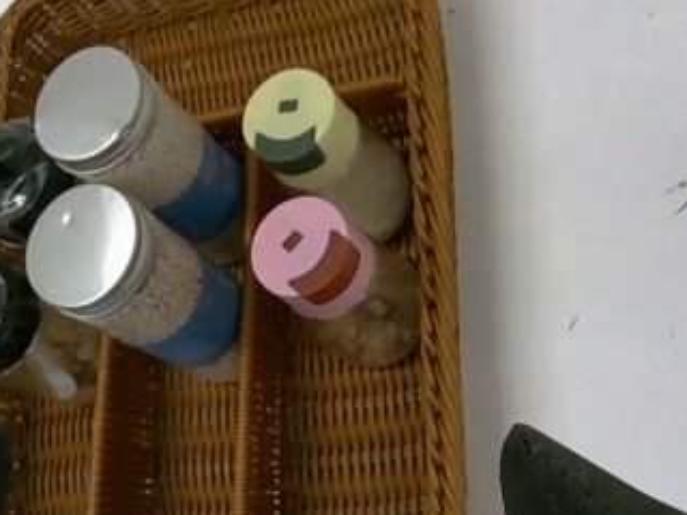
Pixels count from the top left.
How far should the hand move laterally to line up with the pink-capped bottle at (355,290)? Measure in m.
0.036 metres to the right

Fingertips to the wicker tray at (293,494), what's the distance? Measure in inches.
12.2 inches

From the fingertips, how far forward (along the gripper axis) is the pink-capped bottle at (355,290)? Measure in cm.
17.4 centimetres

